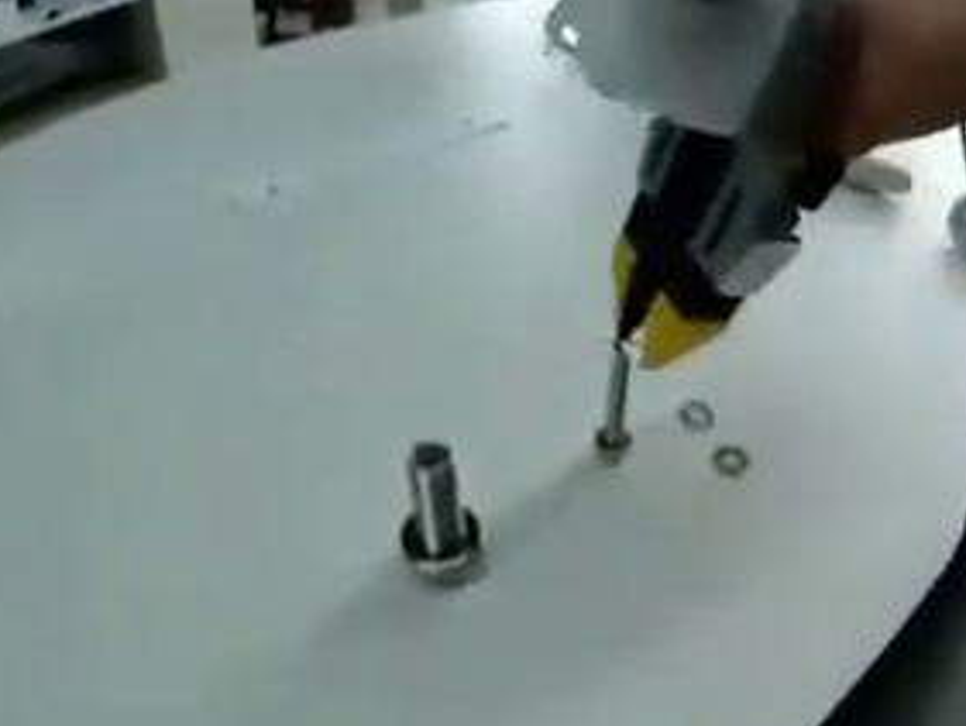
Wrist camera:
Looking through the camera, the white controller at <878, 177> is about 60.3 centimetres away.
